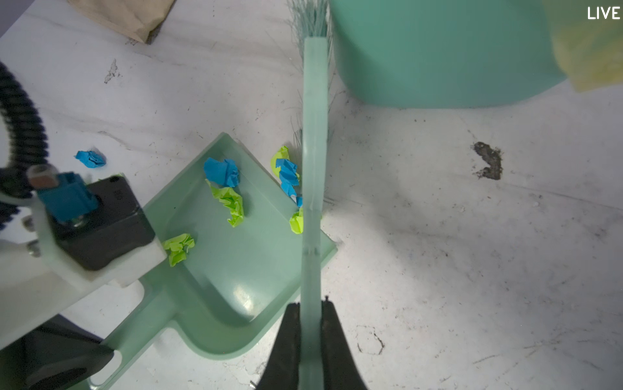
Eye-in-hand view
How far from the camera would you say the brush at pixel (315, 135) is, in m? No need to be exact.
That's 0.09 meters.
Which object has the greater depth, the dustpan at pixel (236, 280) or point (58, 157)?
It would be point (58, 157).
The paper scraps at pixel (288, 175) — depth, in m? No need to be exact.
Depth: 0.19 meters.
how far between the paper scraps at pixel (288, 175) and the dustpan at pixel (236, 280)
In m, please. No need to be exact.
They're about 0.10 meters apart.
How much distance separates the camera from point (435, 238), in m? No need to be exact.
Estimated at 0.18 meters.
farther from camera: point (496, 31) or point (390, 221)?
Point (390, 221) is the farther one.
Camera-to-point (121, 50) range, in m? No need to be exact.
I'd say 0.25 meters.
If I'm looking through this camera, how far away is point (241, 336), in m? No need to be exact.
Looks like 0.18 meters.
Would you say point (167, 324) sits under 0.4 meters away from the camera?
Yes
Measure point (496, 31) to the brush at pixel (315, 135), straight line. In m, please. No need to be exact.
About 0.09 meters apart.
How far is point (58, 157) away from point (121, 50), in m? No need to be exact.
Looks like 0.13 meters.
